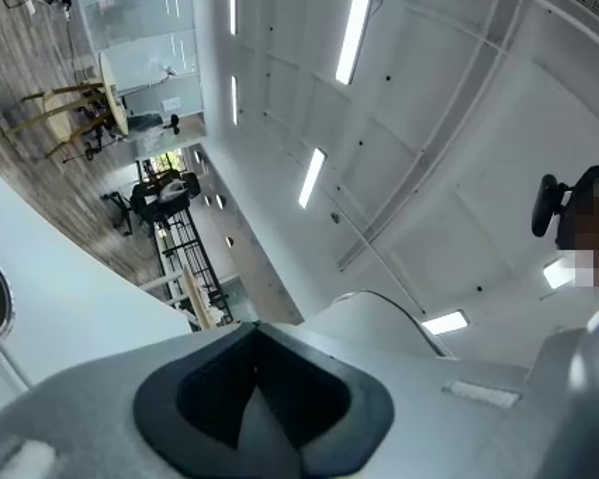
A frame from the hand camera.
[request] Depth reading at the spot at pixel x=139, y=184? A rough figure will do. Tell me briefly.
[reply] 1.9 meters, roughly.
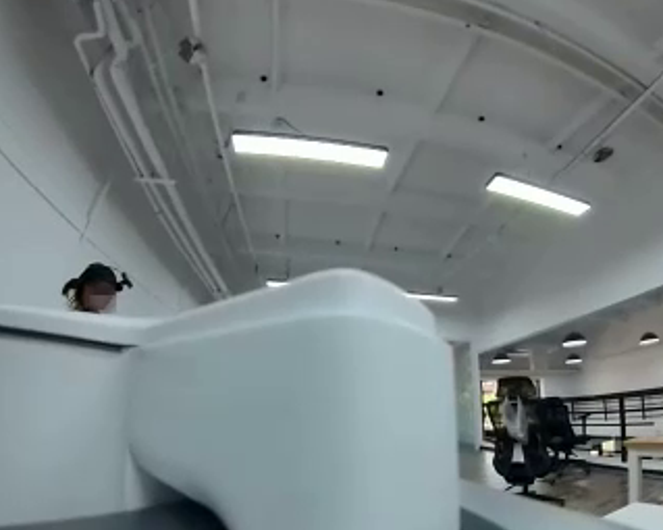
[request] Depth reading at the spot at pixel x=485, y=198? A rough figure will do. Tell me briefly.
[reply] 3.6 meters, roughly.
